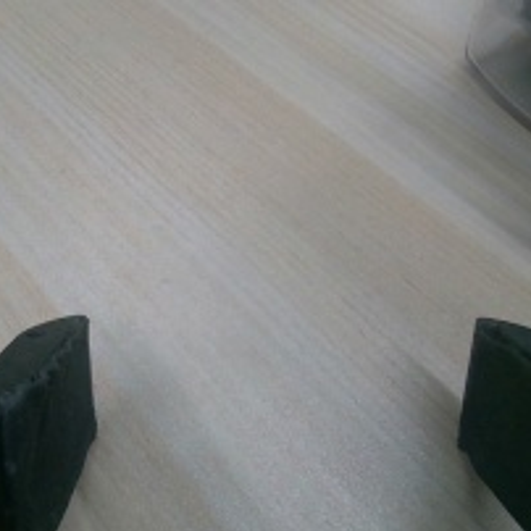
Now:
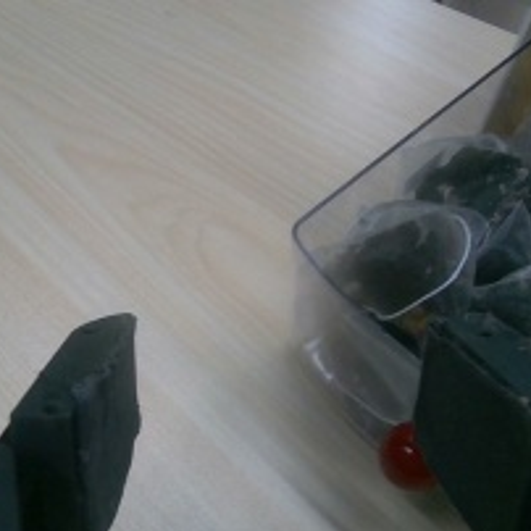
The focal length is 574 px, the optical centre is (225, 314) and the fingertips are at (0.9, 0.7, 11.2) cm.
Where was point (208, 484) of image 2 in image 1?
[375, 209]
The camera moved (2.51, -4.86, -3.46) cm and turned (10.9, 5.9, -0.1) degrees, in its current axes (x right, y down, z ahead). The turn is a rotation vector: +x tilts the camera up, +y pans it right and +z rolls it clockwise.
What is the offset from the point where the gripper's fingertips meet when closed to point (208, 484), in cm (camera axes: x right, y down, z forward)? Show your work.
In image 1: (375, 209)
Lens distortion: small
Corrected for the turn = (375, 209) rotated by (-10.9, -5.9, 0.1) degrees = (311, 321)
Disparity in y = 321 − 484 = -163 px
Pixels from centre = 321 − 314 = 7 px
Depth = (focal length × move down − pixels from centre × move ahead) ÷ disparity = (574 × (-4.86) − 7 × (-3.46)) ÷ (-163) = (-2789.64 − (-24.22)) ÷ (-163) = -2765.42 ÷ (-163) = 17.0 cm
Right of the camera = (x − centre x) × depth ÷ focal length = (208 − 225) × 17.0 ÷ 574 = -0.5 cm
Down from the camera = (y − centre y) × depth ÷ focal length = (484 − 314) × 17.0 ÷ 574 = 5.0 cm
Offset = (right, down, depth) − fingertips = (-0.5, 5.0, 17.0) − (0.9, 0.7, 11.2) = (-1.4, 4.3, 5.8) cm
Between the fingers? no
